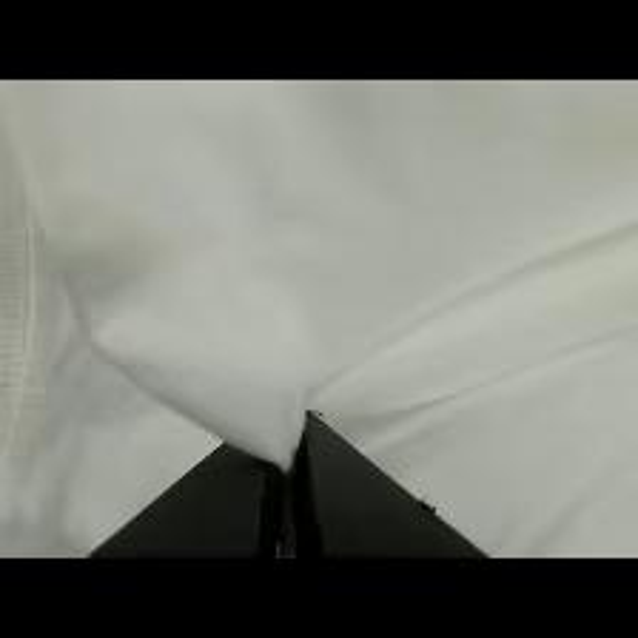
Of the two, point 519,112 and point 591,491, the farther is point 591,491.
Seen from the camera, of point 565,206 and point 633,303 the further one is point 633,303.
For point 616,502 versus point 468,112, closer to the camera is point 468,112.
From the lens, point 630,368 is about 29 centimeters away.
